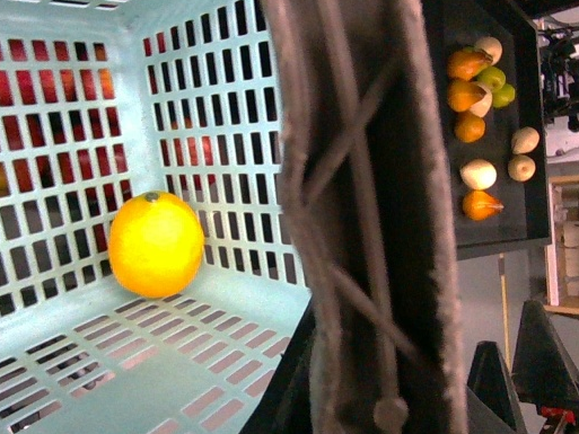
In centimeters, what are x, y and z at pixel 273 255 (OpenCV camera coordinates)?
(-1.1, 2.7, 31.5)

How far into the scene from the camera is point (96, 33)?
0.305 metres

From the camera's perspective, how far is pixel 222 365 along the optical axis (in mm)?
260

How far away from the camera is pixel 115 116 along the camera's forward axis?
1.051 feet

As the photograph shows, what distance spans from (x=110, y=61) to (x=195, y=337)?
19.8cm

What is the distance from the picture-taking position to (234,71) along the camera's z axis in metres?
0.280

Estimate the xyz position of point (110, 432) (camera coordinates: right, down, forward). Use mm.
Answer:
(-85, 102, 215)

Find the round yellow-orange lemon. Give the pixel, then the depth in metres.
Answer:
(155, 244), 0.301 metres

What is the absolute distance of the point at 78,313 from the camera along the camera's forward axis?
31.0 cm

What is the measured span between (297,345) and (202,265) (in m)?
0.275

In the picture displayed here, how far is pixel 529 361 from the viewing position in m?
0.300

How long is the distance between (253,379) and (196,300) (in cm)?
10.2

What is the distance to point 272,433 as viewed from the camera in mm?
69

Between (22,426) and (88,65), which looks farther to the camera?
(88,65)

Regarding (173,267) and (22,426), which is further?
(173,267)

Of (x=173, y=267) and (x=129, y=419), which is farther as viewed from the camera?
(x=173, y=267)

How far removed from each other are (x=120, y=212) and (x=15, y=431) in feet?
0.452

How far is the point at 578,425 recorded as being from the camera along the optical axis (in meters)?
0.279
